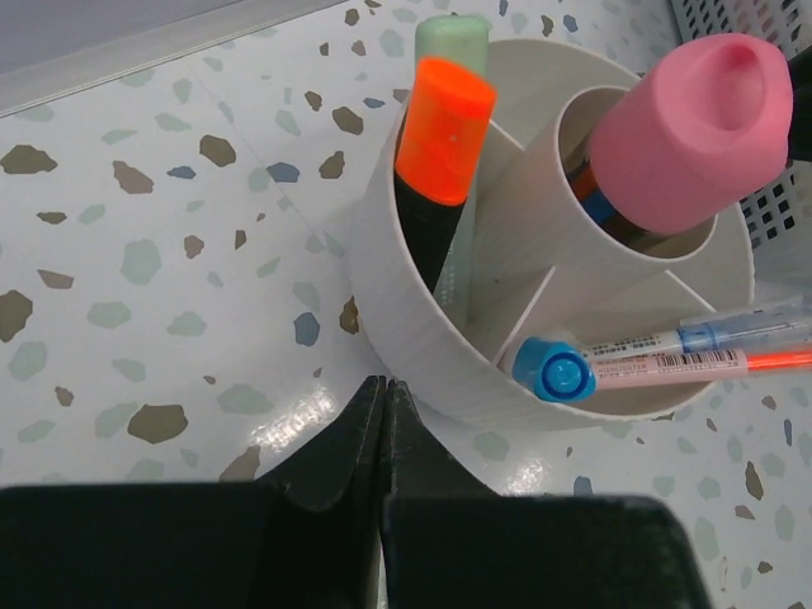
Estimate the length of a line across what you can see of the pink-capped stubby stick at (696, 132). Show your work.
Real span: about 4.1 cm
Opposite edges: (657, 65), (737, 200)
Span in the image = sqrt((737 - 657)^2 + (200 - 65)^2) = 157 px
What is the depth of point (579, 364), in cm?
13.9
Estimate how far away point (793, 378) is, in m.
0.313
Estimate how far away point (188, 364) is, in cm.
20.7
